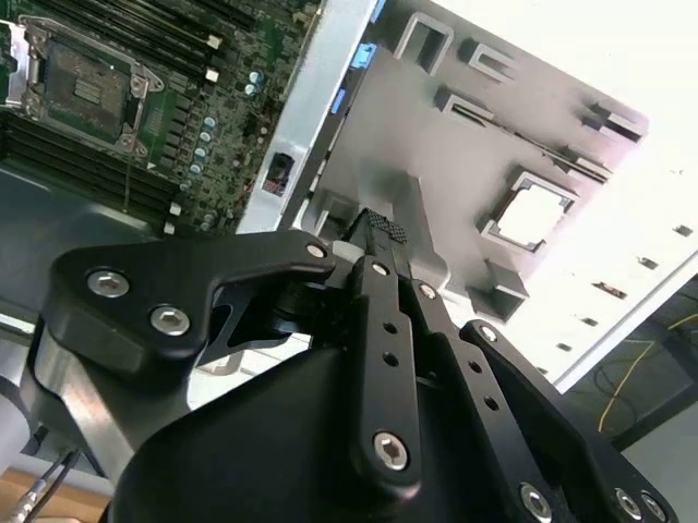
From where the picture was taken, point (x=594, y=413) is about 67 in away.
The direct distance between point (x=343, y=470) and point (x=181, y=222) works out to 14 in.
Point (x=680, y=501) has a depth from the camera of 60 in.
The distance between the lens and point (x=320, y=104) is 7 in.
The distance between the lens and point (x=346, y=368) is 3 in.
Between point (x=343, y=470) and point (x=181, y=222), the one that lies farther from the camera is point (x=181, y=222).
As far as I can tell, point (x=407, y=438) is 3 in from the camera.
